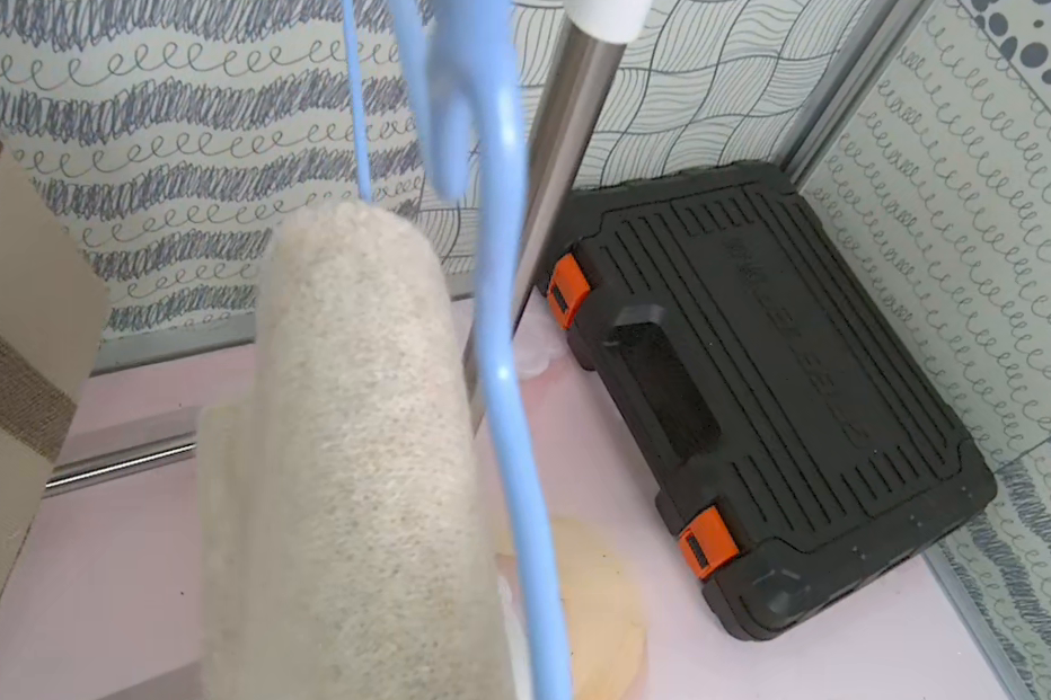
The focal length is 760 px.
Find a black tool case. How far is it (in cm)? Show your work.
Location: (815, 460)
Edge pixels: (646, 181), (872, 578)
Span in the image = √((872 - 646)² + (578 - 181)²) = 457 px
Actual span ≈ 36.5 cm
Distance from the camera = focal length · actual span / span in the image = 760 · 36.5 / 457 = 60.7 cm
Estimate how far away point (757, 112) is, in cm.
69.3
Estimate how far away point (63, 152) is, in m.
0.420
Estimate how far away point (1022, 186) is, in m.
0.597
